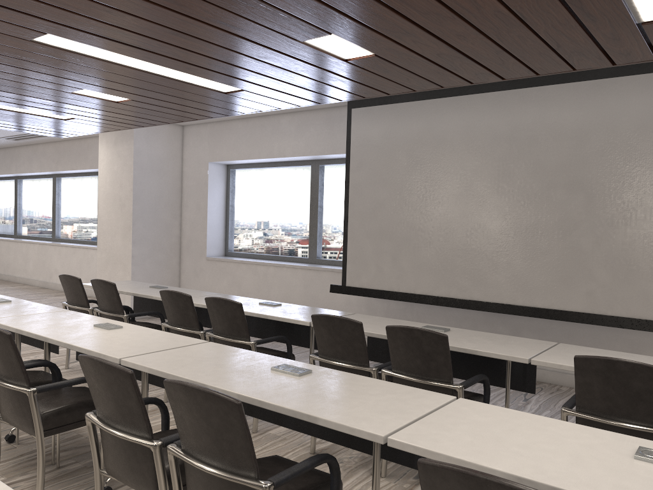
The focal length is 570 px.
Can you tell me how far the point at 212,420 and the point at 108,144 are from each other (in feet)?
24.8

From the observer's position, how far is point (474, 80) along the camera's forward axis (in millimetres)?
3786

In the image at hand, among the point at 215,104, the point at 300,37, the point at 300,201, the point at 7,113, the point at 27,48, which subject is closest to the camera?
the point at 300,37

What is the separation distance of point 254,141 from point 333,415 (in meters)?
6.25

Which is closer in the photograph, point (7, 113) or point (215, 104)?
point (215, 104)

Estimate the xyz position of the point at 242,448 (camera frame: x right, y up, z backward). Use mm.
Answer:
(-273, -655, -1825)

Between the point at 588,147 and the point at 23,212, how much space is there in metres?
12.2

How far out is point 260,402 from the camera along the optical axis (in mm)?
2211

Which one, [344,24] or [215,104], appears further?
[215,104]

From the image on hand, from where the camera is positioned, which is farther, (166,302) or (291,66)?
(166,302)

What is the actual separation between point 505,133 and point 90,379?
412 cm

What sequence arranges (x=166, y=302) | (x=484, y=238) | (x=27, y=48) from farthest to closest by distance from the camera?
1. (x=484, y=238)
2. (x=166, y=302)
3. (x=27, y=48)

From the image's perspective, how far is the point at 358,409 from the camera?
2134 millimetres

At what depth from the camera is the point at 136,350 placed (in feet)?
9.73

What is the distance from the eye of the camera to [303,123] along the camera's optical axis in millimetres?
7346

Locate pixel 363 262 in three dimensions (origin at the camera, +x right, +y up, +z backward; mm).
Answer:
(392, -185, -6046)

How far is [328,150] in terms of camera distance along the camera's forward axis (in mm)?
7101

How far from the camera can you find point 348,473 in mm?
3359

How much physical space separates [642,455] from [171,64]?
325 centimetres

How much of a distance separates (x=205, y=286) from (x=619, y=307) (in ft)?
19.0

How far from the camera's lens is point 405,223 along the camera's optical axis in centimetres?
573

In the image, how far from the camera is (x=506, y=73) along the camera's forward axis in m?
3.59

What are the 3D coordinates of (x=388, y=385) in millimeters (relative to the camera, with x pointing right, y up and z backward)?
(270, -611, -2460)
